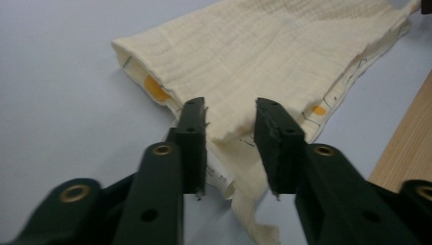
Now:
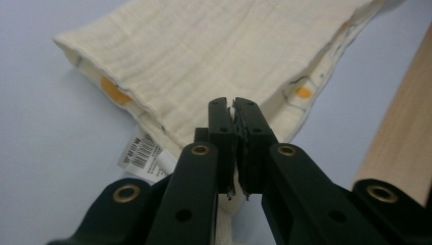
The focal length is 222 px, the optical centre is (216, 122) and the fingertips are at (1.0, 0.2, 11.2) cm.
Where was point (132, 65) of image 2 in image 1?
[174, 70]
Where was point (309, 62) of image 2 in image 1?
[325, 85]
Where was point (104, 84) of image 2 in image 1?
[147, 83]
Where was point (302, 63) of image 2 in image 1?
[318, 86]
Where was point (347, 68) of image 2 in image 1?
[358, 95]
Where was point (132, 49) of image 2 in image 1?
[175, 57]
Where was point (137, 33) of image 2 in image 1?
[179, 44]
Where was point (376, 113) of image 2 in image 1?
[383, 138]
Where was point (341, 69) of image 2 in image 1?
[353, 95]
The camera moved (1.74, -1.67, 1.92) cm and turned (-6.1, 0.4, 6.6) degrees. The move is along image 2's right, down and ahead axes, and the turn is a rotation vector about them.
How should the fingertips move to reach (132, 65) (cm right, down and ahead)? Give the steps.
Same point in image 1: (174, 70)
Lens distortion: small
Corrected for the turn = (174, 70) rotated by (6.1, -0.4, -6.6) degrees = (164, 50)
Parallax in x = 164 - 132 = 32 px
Pixels from centre = 164 - 216 = -52 px
Depth = (focal length × move right - pixels from centre × move ahead) / parallax = (222 × 1.74 - (-52) × 1.92) / 32 = (386.28 - (-99.84)) / 32 = 486.12 / 32 = 15.2 cm
Right of the camera = (x - centre x) × depth / focal length = (132 - 216) × 15.2 / 222 = -5.8 cm
Down from the camera = (y - centre y) × depth / focal length = (65 - 122) × 15.2 / 222 = -3.9 cm
Offset = (right, down, depth) - fingertips = (-5.8, -3.9, 15.2) - (1.0, 0.2, 11.2) = (-6.8, -4.1, 4.0) cm
Is that point where the fingertips would close? no
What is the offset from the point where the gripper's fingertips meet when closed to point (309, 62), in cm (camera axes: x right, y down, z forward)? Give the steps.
Same point in image 1: (325, 85)
Lens distortion: small
Corrected for the turn = (325, 85) rotated by (6.1, -0.4, -6.6) degrees = (320, 48)
Parallax in y = 48 - 62 = -14 px
Pixels from centre = 48 - 122 = -74 px
Depth = (focal length × move down - pixels from centre × move ahead) / parallax = (222 × (-1.67) - (-74) × 1.92) / (-14) = (-370.74 - (-142.08)) / (-14) = -228.66 / (-14) = 16.3 cm
Right of the camera = (x - centre x) × depth / focal length = (309 - 216) × 16.3 / 222 = 6.8 cm
Down from the camera = (y - centre y) × depth / focal length = (62 - 122) × 16.3 / 222 = -4.4 cm
Offset = (right, down, depth) - fingertips = (6.8, -4.4, 16.3) - (1.0, 0.2, 11.2) = (5.8, -4.6, 5.1) cm
Is that point where the fingertips would close? no
